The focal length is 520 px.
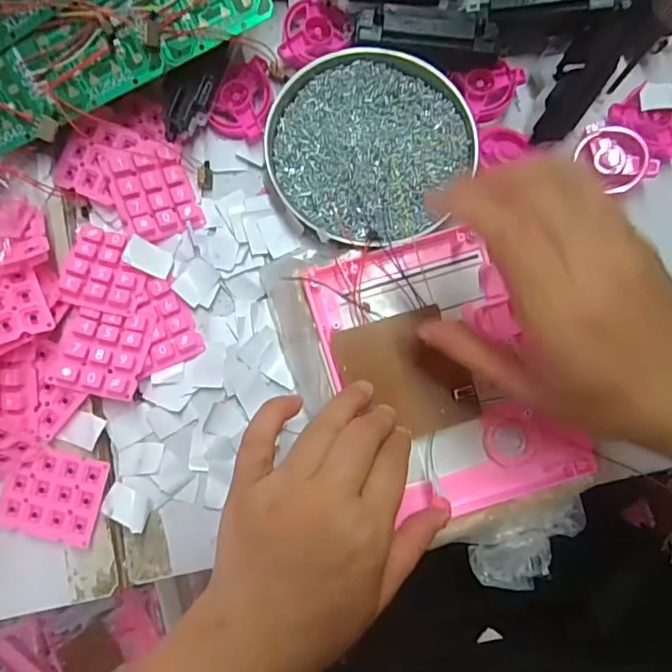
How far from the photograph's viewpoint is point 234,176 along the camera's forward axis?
364 mm

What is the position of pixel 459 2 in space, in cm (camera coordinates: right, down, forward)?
(8.3, -22.4, 35.3)

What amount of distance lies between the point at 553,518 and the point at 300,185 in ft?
0.866

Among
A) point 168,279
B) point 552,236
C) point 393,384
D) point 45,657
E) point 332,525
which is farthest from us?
point 45,657

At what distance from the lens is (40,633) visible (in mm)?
769

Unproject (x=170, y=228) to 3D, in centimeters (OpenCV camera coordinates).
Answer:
(-11.0, -7.2, 35.1)

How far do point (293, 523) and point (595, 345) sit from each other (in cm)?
14.7

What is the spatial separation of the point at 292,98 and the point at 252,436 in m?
0.233

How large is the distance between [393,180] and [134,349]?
0.201 meters

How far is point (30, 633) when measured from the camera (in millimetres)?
769

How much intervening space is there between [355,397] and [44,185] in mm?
243

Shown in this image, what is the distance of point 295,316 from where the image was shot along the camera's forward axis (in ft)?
1.068

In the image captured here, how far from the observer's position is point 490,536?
31.2 cm

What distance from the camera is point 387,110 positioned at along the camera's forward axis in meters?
0.367

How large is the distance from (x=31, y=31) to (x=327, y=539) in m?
0.326

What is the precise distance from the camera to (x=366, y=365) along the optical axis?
313 mm

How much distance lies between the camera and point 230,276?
34.8 cm

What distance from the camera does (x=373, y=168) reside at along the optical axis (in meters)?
0.353

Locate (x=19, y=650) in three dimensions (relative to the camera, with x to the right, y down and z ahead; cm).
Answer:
(-46.2, 45.9, 76.6)

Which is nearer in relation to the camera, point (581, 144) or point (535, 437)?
point (535, 437)

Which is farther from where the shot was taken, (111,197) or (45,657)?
(45,657)

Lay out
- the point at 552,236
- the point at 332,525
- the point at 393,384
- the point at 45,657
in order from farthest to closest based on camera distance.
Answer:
the point at 45,657, the point at 393,384, the point at 332,525, the point at 552,236

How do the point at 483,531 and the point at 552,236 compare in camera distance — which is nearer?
the point at 552,236
